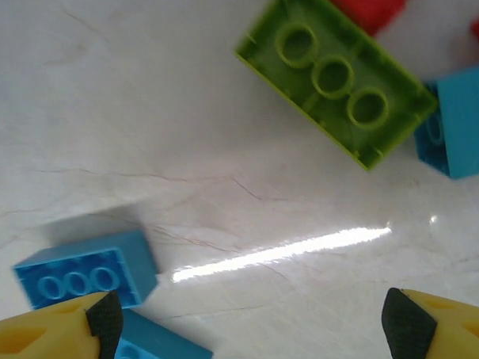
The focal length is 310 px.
If someone pokes the left side of the green lego at (306, 47) from the camera's perspective, does it slide closer or farther with respect to the blue brick at (460, 140)?

Closer

If a cloth is pulled across the picture starting from the left edge, which gets covered first: the blue lego at (115, 261) or the blue brick at (460, 140)?

The blue lego

Dragging a cursor across the photo from the right edge to the left edge, which would it pass first, the green lego at (306, 47) or the blue lego at (115, 261)?

The green lego

A rangefinder aimed at the blue brick at (460, 140) accidentally measured the blue lego at (115, 261) instead. Is the resulting reading for the blue brick at (460, 140) too low or too high?

Too high

